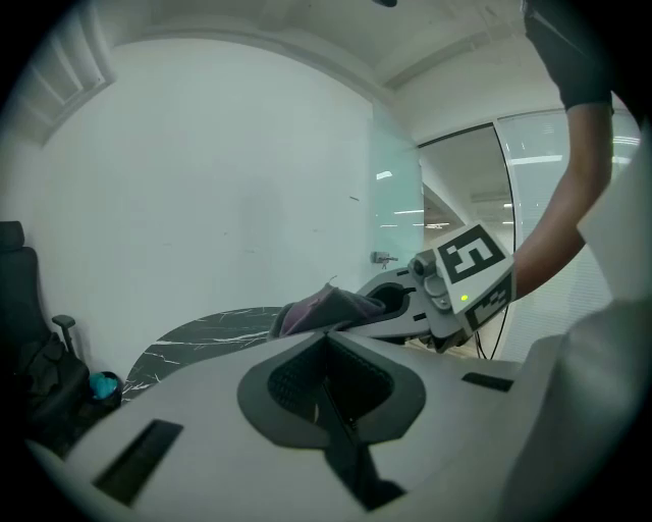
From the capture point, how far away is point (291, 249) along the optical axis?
829 millimetres

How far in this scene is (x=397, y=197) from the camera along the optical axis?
124.4cm

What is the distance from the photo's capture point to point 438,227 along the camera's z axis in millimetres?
4243

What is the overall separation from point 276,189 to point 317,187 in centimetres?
25.2

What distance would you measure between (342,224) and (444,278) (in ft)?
2.981

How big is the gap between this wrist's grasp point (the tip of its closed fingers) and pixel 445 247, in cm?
13.2

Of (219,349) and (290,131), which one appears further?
(290,131)

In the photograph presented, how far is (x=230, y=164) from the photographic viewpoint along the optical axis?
2.058ft

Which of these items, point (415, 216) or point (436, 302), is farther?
point (415, 216)

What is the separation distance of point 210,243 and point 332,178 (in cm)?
79.9

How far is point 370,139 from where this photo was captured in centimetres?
107.3

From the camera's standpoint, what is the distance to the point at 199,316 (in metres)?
0.587

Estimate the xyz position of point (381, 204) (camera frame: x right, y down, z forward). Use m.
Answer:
(0.445, -0.440, 1.161)

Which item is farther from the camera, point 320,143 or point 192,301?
point 320,143

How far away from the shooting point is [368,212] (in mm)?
1100

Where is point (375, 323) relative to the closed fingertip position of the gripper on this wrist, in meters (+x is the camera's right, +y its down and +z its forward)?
(0.044, 0.015, 0.042)

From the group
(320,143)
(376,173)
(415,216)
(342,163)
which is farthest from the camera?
(415,216)

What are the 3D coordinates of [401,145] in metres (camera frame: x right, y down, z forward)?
(0.769, -1.158, 1.261)

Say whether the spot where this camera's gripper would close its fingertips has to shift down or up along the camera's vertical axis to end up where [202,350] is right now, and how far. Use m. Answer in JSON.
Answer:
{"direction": "down", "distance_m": 0.216}

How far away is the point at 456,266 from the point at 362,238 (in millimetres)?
993

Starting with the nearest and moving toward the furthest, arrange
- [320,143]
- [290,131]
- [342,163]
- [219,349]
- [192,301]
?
[219,349] → [192,301] → [290,131] → [320,143] → [342,163]

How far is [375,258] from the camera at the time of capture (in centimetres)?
95.1

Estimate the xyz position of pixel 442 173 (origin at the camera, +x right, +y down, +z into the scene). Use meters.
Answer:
(2.161, -1.584, 2.238)

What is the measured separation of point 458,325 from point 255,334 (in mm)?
570

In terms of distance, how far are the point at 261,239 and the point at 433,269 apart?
2.474ft

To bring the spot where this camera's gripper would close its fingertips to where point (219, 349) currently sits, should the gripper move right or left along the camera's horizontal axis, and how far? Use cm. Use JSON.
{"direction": "left", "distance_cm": 32.7}

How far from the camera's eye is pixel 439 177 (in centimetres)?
224.5
